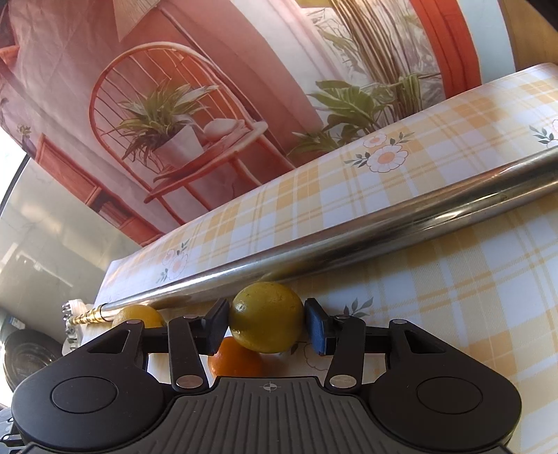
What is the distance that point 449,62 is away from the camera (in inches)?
12.18

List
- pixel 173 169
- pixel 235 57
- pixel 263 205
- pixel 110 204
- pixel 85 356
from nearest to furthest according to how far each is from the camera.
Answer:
pixel 85 356
pixel 263 205
pixel 235 57
pixel 173 169
pixel 110 204

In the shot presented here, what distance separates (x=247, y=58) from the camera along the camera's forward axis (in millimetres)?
409

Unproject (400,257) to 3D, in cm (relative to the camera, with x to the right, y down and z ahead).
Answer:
(8.4, 0.8, 14.9)

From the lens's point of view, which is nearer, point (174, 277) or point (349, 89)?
point (174, 277)

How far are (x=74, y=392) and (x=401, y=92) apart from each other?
57.4cm

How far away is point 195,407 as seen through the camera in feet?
0.159

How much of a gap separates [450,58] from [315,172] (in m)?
0.403

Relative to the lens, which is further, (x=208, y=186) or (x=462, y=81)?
(x=208, y=186)

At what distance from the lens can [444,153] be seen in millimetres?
167

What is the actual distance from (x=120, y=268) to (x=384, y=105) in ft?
2.049

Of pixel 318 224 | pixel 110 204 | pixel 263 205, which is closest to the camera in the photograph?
pixel 318 224

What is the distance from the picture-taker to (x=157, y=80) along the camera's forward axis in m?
0.443

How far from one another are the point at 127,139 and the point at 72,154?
244mm

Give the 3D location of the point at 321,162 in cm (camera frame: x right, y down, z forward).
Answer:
(5.7, -8.8, 26.7)

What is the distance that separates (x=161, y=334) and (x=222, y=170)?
602 millimetres

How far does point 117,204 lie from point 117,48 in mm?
537

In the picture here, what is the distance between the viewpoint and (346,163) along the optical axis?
23.6 cm

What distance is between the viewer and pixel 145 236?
912 mm

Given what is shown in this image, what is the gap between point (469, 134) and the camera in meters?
0.158

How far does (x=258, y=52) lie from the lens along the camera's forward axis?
0.397m

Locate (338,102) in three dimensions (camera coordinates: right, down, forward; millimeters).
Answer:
(143, -287, 461)

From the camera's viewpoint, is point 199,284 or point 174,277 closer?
point 199,284
